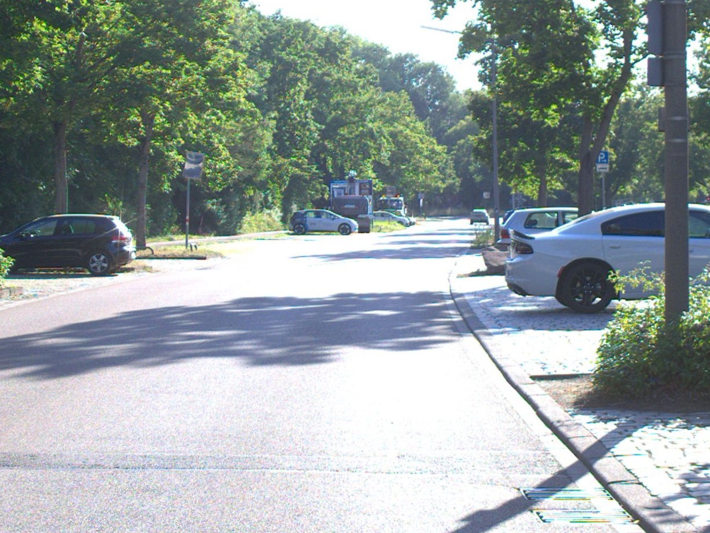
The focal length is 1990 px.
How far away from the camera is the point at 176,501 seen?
1091 cm

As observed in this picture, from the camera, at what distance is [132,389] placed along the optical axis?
56.5 feet

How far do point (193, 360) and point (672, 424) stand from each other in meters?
7.22

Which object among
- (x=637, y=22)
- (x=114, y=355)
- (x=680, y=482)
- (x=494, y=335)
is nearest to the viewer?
(x=680, y=482)

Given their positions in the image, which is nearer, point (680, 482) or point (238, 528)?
point (238, 528)

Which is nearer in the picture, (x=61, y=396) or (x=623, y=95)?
(x=61, y=396)

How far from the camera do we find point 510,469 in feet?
40.5

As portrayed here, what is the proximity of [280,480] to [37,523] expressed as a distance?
7.19 ft

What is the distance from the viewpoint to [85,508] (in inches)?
417

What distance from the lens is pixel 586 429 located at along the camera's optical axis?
46.8ft

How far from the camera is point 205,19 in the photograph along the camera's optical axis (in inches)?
2006

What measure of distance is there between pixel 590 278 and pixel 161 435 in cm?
1484

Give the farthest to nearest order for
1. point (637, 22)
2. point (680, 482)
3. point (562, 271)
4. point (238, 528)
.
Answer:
point (637, 22) > point (562, 271) > point (680, 482) > point (238, 528)

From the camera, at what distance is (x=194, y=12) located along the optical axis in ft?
166

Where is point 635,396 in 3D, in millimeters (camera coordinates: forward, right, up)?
(15487, 2168, -993)

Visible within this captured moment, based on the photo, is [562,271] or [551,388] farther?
[562,271]

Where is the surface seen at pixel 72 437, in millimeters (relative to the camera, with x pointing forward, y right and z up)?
(13721, -1955, -1174)

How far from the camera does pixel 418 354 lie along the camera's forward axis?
70.6ft

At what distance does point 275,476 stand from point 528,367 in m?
7.97

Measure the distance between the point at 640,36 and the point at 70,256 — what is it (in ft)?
48.3

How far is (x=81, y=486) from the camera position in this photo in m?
11.5

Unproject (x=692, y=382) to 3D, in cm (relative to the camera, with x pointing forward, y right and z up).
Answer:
(1535, 258, -88)

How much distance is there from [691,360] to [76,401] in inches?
193
